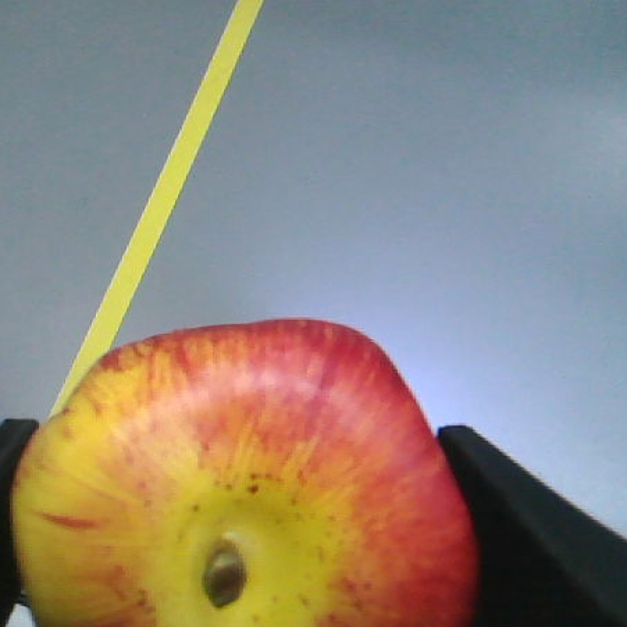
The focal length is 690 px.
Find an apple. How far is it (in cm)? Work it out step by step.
Location: (238, 490)
Edge pixels: (13, 487), (458, 487)
Size in the image = 458 - 13 = 445 px
True size ≈ 6.6 cm
Depth = focal length · true size / size in the image = 690 · 6.6 / 445 = 10.2 cm
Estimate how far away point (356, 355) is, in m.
0.108
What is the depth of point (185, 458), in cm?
9.7
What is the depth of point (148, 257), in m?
1.190
